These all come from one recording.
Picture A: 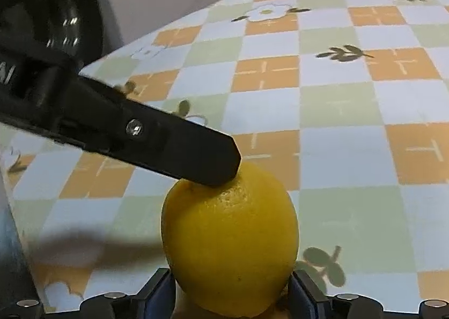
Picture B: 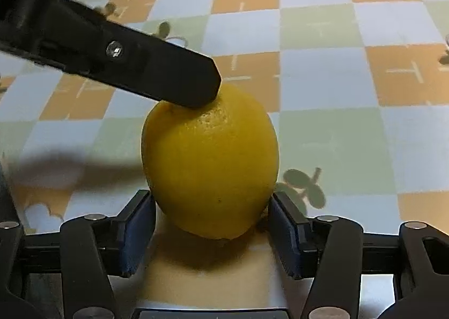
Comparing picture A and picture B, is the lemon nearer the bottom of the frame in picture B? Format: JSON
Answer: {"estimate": "no"}
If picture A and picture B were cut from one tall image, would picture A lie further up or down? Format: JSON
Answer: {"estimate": "up"}
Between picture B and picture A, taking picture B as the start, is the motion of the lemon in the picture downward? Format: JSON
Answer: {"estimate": "yes"}
